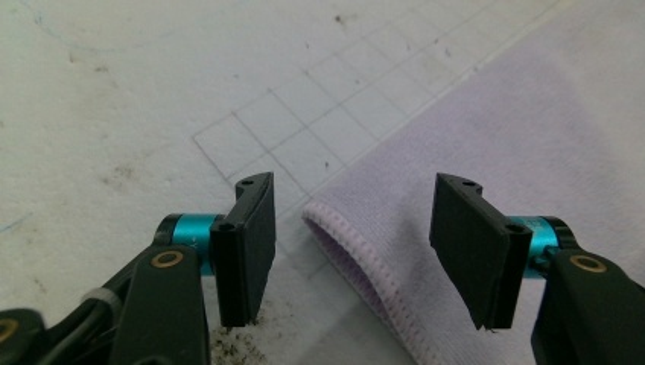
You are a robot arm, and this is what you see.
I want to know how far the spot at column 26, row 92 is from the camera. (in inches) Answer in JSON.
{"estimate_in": 5.2}
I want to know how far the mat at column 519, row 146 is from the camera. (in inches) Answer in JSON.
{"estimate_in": 5.6}
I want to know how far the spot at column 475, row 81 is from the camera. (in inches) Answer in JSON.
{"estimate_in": 6.4}
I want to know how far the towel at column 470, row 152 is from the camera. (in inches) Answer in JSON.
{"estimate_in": 5.3}
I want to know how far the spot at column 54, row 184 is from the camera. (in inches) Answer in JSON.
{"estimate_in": 4.5}
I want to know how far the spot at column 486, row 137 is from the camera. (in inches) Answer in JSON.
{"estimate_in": 5.6}
